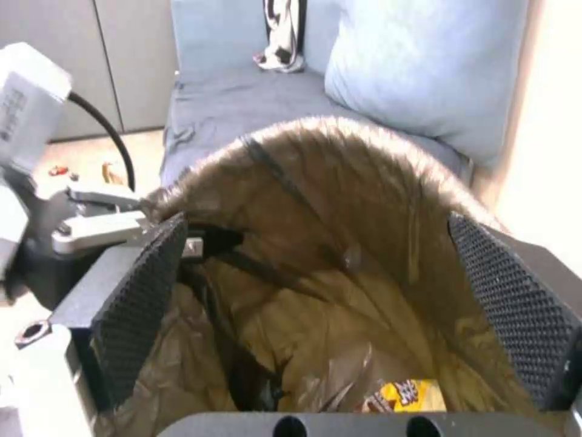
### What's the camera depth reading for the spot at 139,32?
Somewhere near 1.56 m.

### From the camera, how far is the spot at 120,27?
Estimated at 1.53 m.

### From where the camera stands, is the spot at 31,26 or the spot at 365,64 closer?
The spot at 365,64, by the look of it.

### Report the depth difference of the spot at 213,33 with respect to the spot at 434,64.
Depth difference is 0.90 m.

